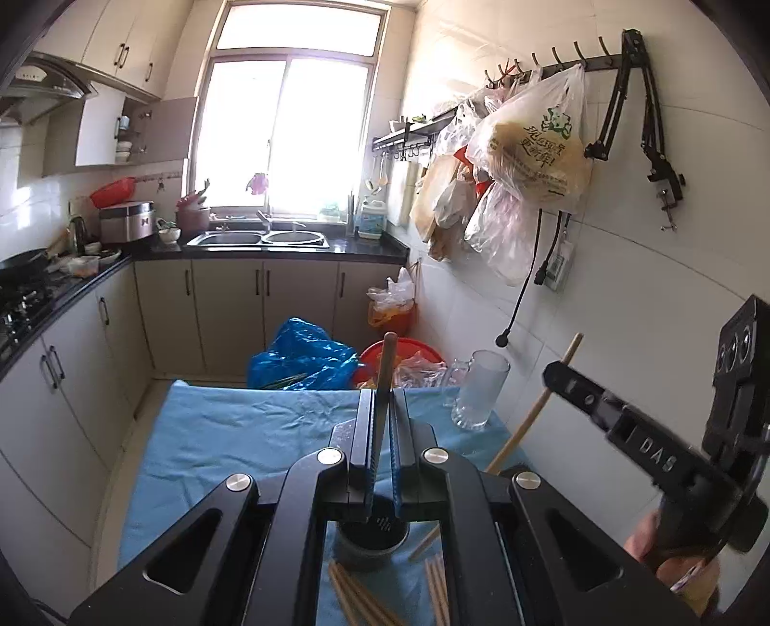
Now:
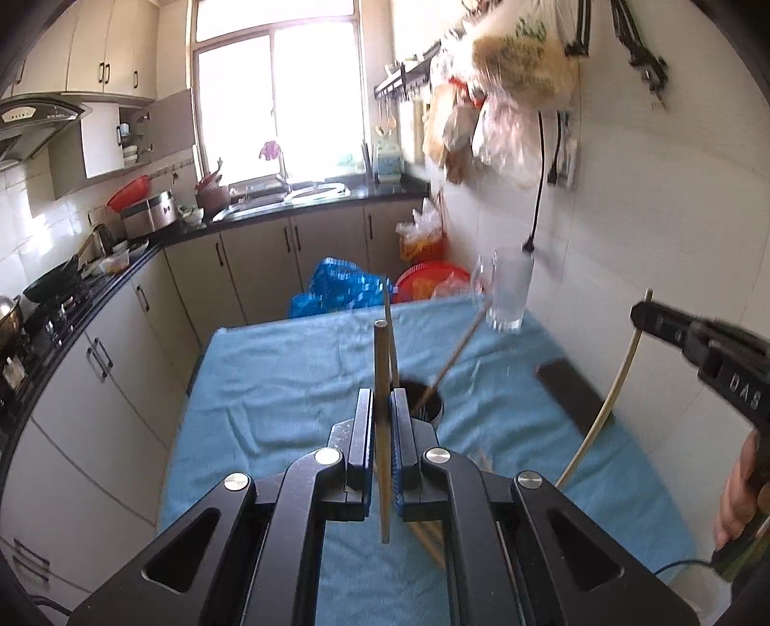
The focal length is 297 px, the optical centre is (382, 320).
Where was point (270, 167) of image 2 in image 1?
[254, 201]
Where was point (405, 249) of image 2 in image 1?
[374, 315]
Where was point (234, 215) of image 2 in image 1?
[209, 243]
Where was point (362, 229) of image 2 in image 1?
[333, 286]
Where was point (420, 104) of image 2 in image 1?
[416, 167]
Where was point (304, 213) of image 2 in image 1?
[279, 258]
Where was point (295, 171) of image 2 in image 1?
[278, 208]
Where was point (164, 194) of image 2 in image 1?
[145, 204]
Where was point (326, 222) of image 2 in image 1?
[299, 272]
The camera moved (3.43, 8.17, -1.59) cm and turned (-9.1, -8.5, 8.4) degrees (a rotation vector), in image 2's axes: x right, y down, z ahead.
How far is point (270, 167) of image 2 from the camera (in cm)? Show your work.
Match in image 1: (254, 201)
Lens distortion: too large to triangulate
Depth by eye: about 169.4 cm
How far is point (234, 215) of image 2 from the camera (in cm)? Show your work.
Match in image 1: (209, 243)
Lens distortion: too large to triangulate
Depth by eye: about 134.7 cm
